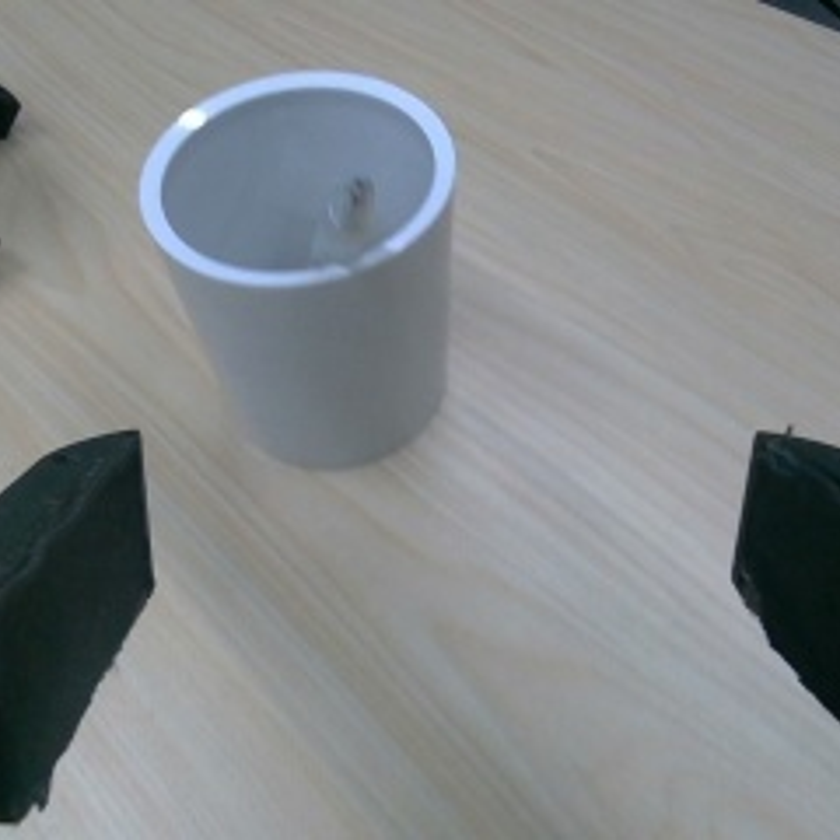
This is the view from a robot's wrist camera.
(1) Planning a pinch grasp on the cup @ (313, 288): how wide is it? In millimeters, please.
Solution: 76 mm
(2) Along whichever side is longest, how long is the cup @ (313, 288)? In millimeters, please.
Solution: 124 mm
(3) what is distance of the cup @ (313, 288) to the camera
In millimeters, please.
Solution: 185 mm
